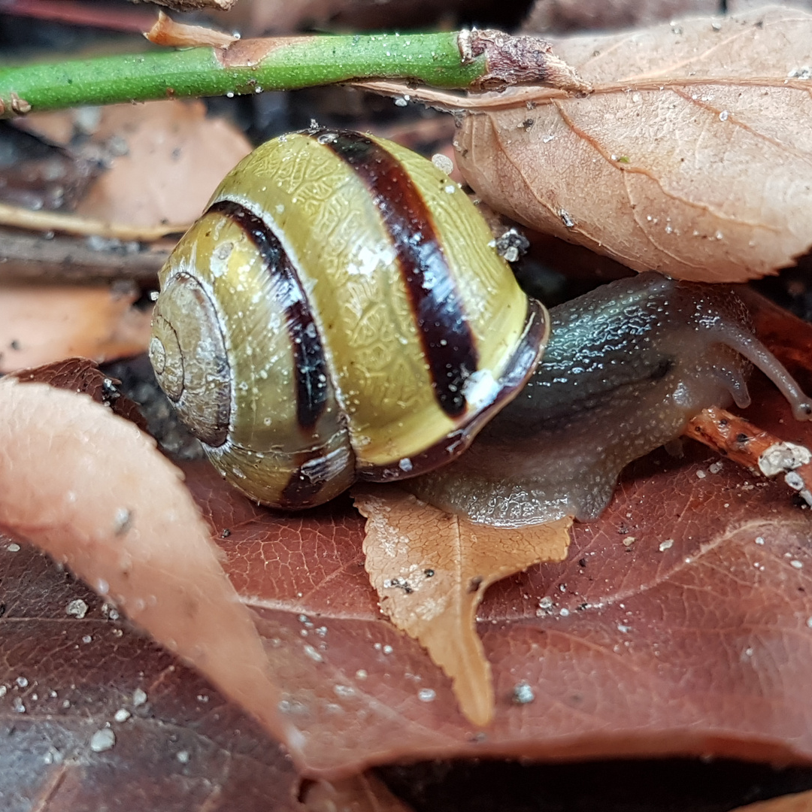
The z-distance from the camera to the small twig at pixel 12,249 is 7 centimeters.
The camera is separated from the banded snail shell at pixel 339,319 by 5 centimeters.
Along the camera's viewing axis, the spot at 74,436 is 4 centimeters out.
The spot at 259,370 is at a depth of 5 centimeters.
